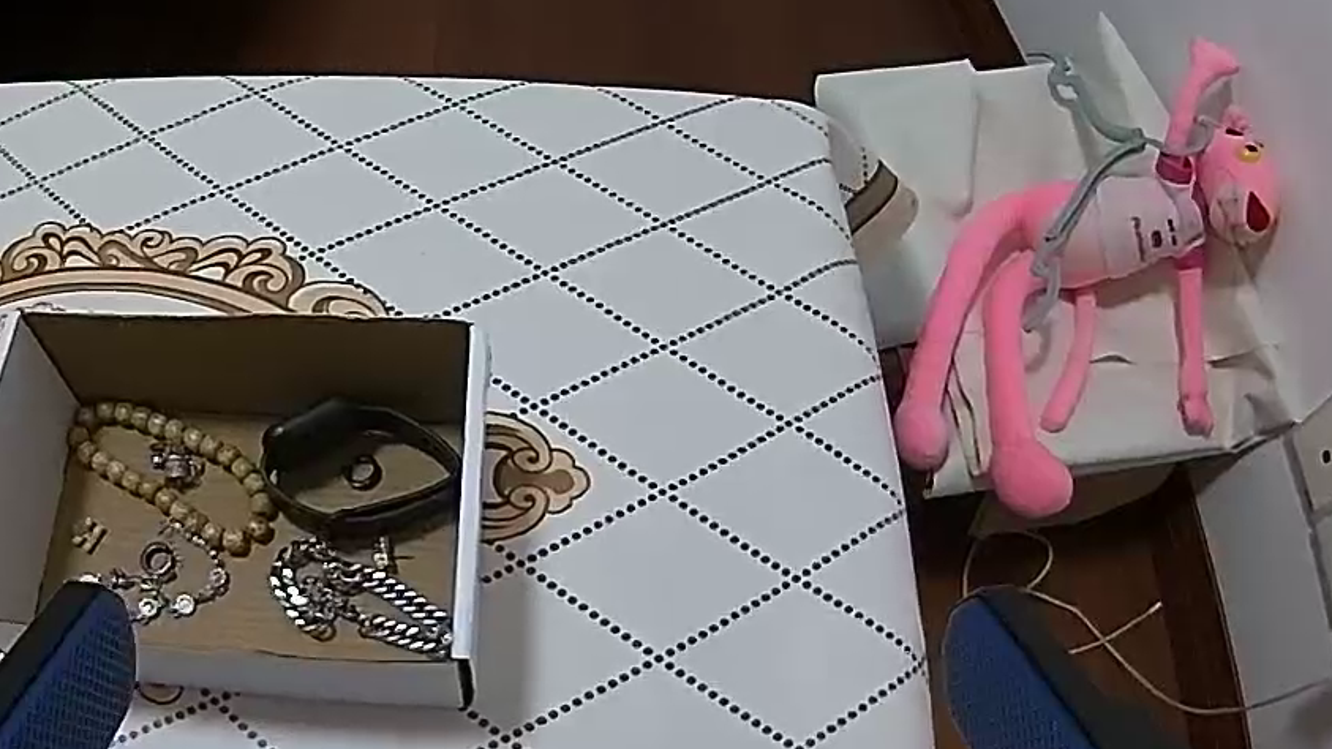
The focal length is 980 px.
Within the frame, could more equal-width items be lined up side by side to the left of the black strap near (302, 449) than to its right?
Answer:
No.
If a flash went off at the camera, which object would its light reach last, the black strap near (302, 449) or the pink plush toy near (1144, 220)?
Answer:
The pink plush toy.
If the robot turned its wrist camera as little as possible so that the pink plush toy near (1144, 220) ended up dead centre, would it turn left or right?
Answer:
Right.
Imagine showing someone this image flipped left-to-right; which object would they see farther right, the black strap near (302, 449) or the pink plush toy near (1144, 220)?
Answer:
The black strap.
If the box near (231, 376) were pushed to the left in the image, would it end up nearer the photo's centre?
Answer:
No.
